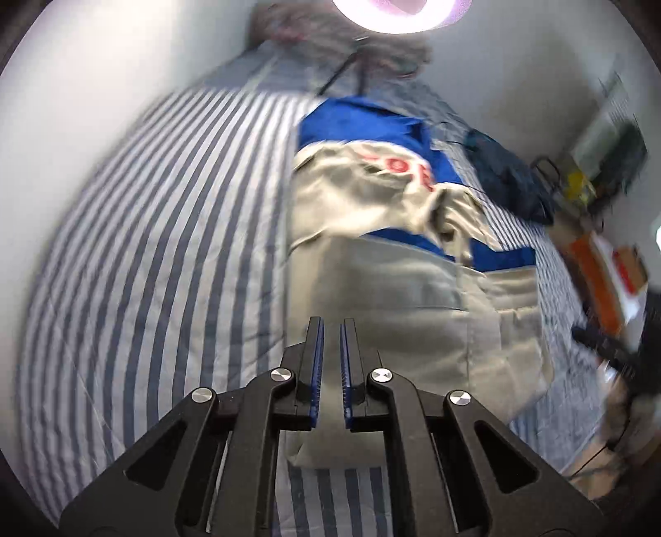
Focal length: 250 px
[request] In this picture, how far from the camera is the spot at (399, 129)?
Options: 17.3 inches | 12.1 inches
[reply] 17.3 inches
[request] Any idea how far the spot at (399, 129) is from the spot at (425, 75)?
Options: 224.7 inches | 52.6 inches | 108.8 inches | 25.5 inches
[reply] 52.6 inches
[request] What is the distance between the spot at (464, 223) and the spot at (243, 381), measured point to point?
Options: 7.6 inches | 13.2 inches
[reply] 13.2 inches
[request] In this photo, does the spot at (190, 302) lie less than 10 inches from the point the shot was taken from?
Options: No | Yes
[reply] Yes
